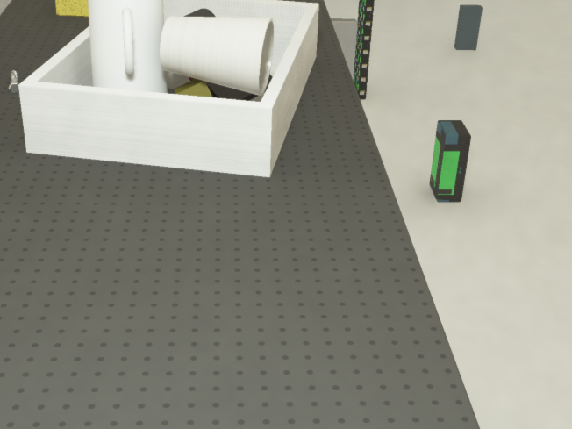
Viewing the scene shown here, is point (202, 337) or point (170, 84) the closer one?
point (202, 337)

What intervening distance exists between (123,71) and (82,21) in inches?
16.47

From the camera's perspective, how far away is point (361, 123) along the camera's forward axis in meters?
1.007

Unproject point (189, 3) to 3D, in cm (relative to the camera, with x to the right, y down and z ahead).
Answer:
(-13.3, -28.8, 118.3)

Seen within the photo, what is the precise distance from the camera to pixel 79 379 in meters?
0.598

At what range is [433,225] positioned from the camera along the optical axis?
2675mm

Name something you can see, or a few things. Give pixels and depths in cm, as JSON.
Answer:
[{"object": "mug", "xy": [127, 43], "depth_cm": 90.0}, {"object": "cup", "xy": [220, 50], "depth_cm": 90.0}]

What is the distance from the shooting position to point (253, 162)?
87.2cm

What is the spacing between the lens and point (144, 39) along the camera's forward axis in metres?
0.941

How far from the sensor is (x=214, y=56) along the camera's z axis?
0.903m

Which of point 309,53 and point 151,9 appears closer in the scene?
point 151,9

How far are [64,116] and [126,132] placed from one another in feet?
0.217

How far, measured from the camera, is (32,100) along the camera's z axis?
0.877m

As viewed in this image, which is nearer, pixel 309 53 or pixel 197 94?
pixel 197 94

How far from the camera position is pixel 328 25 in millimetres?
1334

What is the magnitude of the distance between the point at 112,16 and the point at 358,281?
423mm

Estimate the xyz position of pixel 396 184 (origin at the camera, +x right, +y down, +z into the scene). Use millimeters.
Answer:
(371, -100, 2904)

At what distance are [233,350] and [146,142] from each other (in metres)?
0.320
